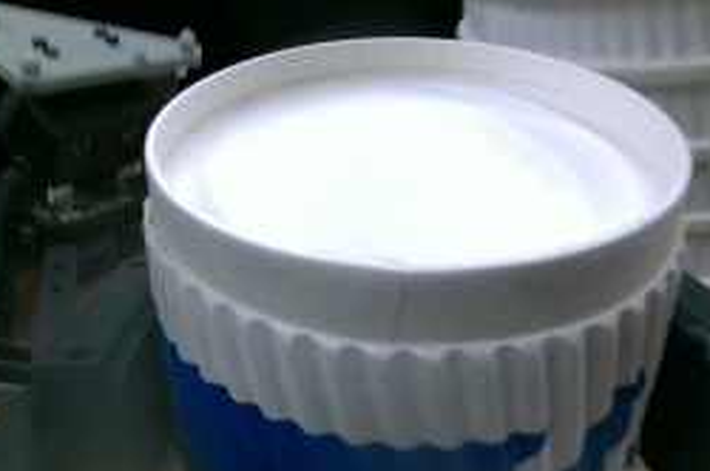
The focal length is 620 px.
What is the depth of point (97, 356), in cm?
7.0
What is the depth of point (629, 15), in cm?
10.7
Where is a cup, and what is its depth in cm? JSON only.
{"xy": [416, 239], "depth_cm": 6.4}
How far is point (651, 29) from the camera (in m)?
0.106
